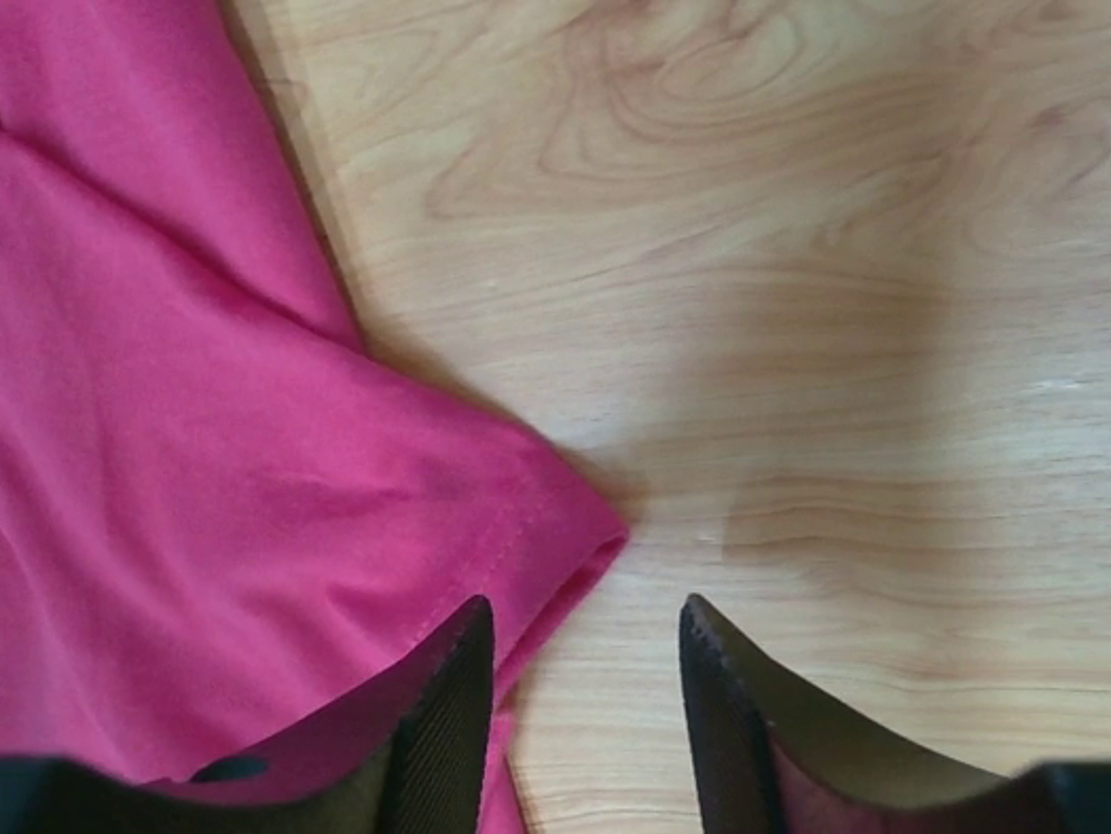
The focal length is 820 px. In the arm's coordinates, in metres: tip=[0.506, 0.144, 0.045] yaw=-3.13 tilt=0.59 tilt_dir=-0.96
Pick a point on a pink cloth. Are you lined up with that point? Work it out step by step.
Pink cloth: at (202, 517)
Where the gripper would land: (627, 565)
Error right in the image ≈ -0.103 m
Error up in the image ≈ -0.001 m
Image right, in the arm's axes = (cos(yaw), sin(yaw)) = (cos(-3.13), sin(-3.13)) = (-1.000, -0.012)
Image up, in the arm's axes = (-sin(yaw), cos(yaw)) = (0.012, -1.000)
Move = error right × image right + error up × image up = -0.103 × (-1.000, -0.012) + (-0.001) × (0.012, -1.000) = (0.103, 0.002) m
Target = tip + move = (0.506, 0.144) + (0.103, 0.002) = (0.609, 0.146) m
Distance to move = √(0.103² + 0.002²) = 0.103 m
Lined up (within 0.02 m)? 0.103 ≥ 0.02, so no
